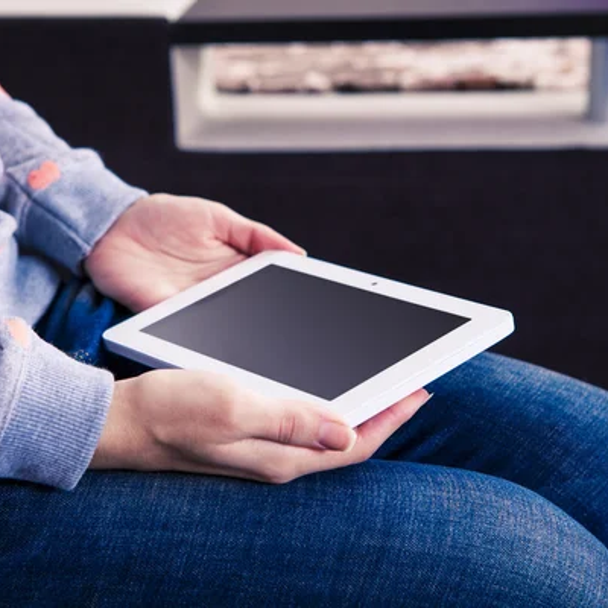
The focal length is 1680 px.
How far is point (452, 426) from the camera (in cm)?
99.0
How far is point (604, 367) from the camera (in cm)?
137.6
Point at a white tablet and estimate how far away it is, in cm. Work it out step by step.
Pixel: (312, 333)
Edge pixels: (108, 330), (513, 330)
Size in pixels = 513 - 108 = 405 px
Actual size ~ 22.5 cm
Depth = focal length * actual size / size in pixels = 1680 * 22.5 / 405 = 93.3 cm
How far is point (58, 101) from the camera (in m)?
1.321
